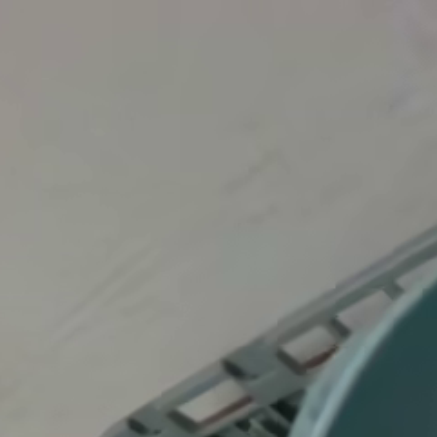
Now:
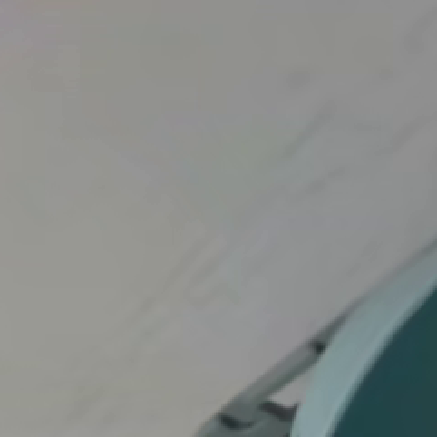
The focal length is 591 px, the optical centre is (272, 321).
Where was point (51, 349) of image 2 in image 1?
out of view
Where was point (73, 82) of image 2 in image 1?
[32, 90]
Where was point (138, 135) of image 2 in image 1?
[88, 148]
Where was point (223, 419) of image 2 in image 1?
[132, 424]
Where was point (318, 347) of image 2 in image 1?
[228, 367]
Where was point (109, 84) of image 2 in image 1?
[67, 98]
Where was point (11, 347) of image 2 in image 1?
out of view
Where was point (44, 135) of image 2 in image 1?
out of view
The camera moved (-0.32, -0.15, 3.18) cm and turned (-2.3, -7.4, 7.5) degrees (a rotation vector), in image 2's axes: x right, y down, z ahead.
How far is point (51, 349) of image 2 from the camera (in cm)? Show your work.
In image 1: out of view, so can't triangulate
Estimated depth ~ 48.6 cm
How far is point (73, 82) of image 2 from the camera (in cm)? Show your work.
In image 1: (32, 90)
Lens distortion: small
With the camera's turn undone = (32, 90) rotated by (2.3, 7.4, -7.5) degrees = (86, 101)
Disparity in y = 101 - 82 = 19 px
Pixels from centre = 101 - 321 = -220 px
Depth = (focal length * move down - pixels from centre * move ahead) / disparity = (591 * (-0.15) - (-220) * 3.18) / 19 = (-88.65 - (-699.6)) / 19 = 610.95 / 19 = 32.2 cm
